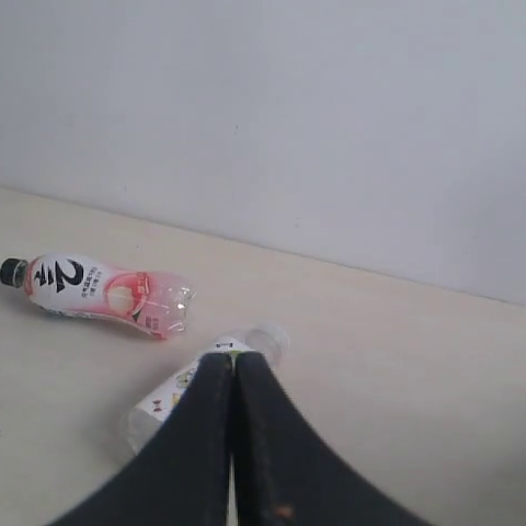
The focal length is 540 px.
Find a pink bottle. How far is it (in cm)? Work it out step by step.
Location: (68, 284)
Endpoints: (88, 317), (101, 263)
Span in the image = sqrt((101 - 88)^2 + (317 - 263)^2) = 56 px
Real span ≈ 5.7 cm
Distance from the camera = focal length * real span / span in the image = 540 * 5.7 / 56 = 55.0 cm
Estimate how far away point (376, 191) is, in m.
0.646
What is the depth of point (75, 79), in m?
0.696
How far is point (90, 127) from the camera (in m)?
0.726
